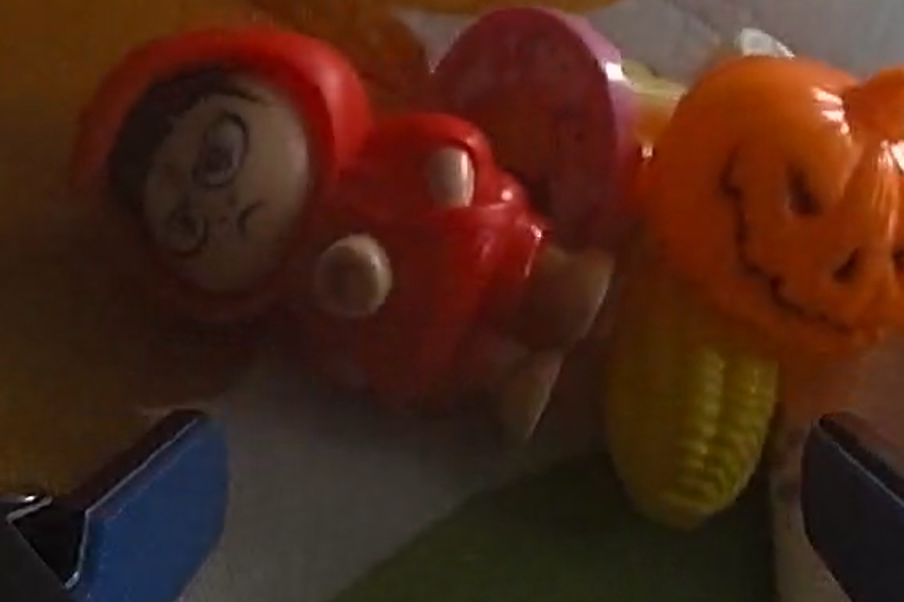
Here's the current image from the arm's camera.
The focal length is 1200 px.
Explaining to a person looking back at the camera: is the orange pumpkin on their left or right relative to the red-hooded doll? Left.
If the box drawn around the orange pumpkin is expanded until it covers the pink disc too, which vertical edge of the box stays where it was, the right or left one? Right.
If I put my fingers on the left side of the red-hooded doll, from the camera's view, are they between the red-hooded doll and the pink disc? No.
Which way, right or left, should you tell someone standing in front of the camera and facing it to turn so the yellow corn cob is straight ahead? Left.
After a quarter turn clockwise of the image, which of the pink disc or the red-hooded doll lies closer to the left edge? The red-hooded doll.
